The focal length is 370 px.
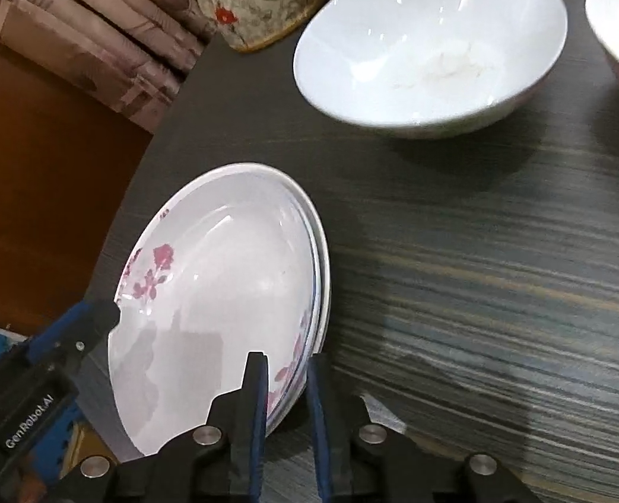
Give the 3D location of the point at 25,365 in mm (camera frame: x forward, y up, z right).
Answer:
(174, -71, -182)

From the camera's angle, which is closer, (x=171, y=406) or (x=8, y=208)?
(x=171, y=406)

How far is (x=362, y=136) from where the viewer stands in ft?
0.717

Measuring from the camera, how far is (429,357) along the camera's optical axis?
0.150 metres

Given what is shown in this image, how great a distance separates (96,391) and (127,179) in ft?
2.340

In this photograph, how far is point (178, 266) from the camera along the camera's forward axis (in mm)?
239

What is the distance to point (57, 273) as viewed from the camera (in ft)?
2.482

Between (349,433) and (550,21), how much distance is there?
0.592 feet

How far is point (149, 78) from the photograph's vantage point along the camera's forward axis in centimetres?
65.4

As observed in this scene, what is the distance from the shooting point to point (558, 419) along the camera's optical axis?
0.110 m

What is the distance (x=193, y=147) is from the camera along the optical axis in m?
0.325

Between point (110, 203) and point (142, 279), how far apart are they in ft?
2.389

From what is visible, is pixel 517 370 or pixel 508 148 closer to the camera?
pixel 517 370

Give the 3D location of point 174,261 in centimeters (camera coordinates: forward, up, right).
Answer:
(23.9, -0.6, -9.2)

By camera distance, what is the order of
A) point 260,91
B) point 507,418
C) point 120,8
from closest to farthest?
point 507,418
point 260,91
point 120,8

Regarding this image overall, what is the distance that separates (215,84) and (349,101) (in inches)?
9.31

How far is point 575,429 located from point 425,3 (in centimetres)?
24.0

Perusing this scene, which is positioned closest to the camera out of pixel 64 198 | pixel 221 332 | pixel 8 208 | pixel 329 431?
pixel 329 431

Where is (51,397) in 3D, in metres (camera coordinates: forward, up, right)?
(0.119, -0.062, -0.110)

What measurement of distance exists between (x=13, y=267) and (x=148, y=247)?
72.9cm

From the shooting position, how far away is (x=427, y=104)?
18.6cm

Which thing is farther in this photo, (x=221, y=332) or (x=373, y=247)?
(x=221, y=332)

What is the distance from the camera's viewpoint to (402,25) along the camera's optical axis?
0.196 meters
